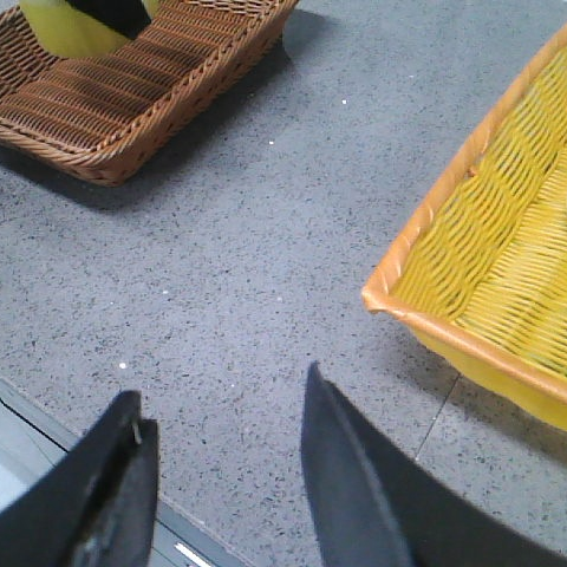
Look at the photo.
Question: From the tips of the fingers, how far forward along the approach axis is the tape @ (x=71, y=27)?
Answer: 39.3 cm.

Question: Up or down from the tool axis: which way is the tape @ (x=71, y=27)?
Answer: Move the gripper up.

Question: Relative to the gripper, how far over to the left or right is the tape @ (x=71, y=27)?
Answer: I'd say 11.7 cm to the left.

